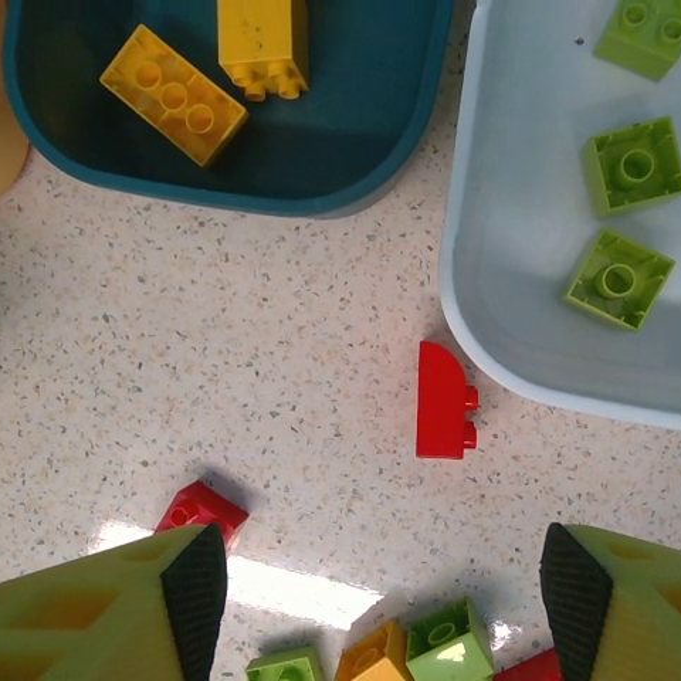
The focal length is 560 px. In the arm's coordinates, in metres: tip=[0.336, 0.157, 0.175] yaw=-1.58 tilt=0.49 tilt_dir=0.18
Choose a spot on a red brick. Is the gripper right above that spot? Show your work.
Red brick: at (441, 402)
Where the gripper would land: (414, 437)
Gap right in the picture ≈ 0.011 m
Gap up in the picture ≈ 0.014 m
Picture right, in the arm's axes = (cos(yaw), sin(yaw)) = (cos(-1.58), sin(-1.58)) = (-0.009, -1.000)
Picture up, in the arm's axes = (-sin(yaw), cos(yaw)) = (1.000, -0.009)
Move = gap right · picture right + gap up · picture up = 0.011 · (-0.009, -1.000) + 0.014 · (1.000, -0.009) = (0.014, -0.011) m
Goal = tip + move = (0.336, 0.157) + (0.014, -0.011) = (0.350, 0.146) m
Length of the move = √(0.014² + (-0.011)²) = 0.018 m
Lined up (within 0.02 m)? 0.018 < 0.02, so yes
